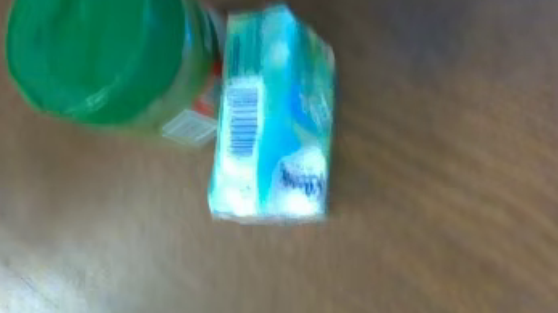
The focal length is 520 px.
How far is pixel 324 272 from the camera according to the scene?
22.4 cm

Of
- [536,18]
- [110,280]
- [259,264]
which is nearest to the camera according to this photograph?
[536,18]

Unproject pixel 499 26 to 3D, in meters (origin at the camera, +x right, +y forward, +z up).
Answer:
(0.087, 0.211, 0.052)

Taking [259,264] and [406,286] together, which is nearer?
[406,286]

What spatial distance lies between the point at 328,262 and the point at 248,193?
0.196 ft

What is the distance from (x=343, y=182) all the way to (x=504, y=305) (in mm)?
78

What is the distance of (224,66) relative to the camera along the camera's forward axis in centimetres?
19.4

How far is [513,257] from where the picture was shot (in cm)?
19.8

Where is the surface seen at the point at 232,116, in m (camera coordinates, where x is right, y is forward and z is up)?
(-0.017, 0.190, 0.015)

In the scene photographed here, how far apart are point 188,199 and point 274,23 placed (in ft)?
0.339

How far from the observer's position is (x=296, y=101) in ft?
0.634

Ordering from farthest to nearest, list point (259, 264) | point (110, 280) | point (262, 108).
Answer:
point (110, 280) > point (259, 264) > point (262, 108)

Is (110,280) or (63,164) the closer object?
(110,280)

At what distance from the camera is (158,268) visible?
0.254m

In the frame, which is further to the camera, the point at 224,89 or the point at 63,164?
the point at 63,164

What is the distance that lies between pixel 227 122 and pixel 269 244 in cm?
7.0

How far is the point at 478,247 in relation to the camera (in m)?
0.203

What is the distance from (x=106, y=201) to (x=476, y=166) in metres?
0.181

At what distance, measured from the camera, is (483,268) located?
20.1 cm

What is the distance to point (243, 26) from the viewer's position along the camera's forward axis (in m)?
0.193

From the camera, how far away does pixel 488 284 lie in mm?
200

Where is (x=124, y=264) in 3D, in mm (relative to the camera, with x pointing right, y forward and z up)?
(-79, 262, -55)

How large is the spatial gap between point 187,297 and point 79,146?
0.105m
